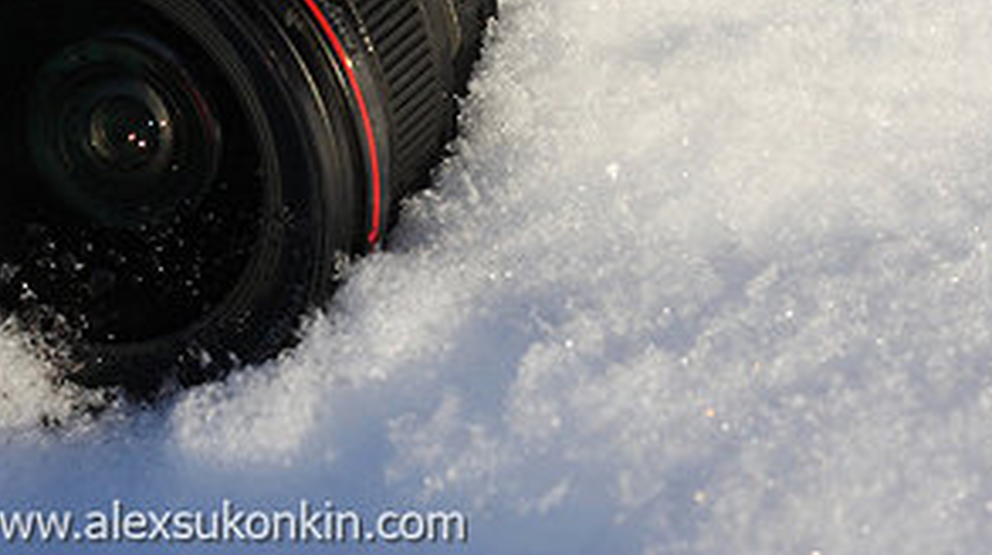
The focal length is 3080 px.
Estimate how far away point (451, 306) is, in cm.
48.0
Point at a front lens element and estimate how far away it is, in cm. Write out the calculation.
Pixel: (120, 130)
Edges: (55, 52), (187, 208)
Apparent size = √((187 − 55)² + (208 − 52)²) = 204 px
Physical size ≈ 3.3 cm
Distance from the camera = focal length × physical size ÷ apparent size = 3080 × 3.3 ÷ 204 = 49.8 cm
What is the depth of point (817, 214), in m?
0.491
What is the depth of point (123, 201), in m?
0.498
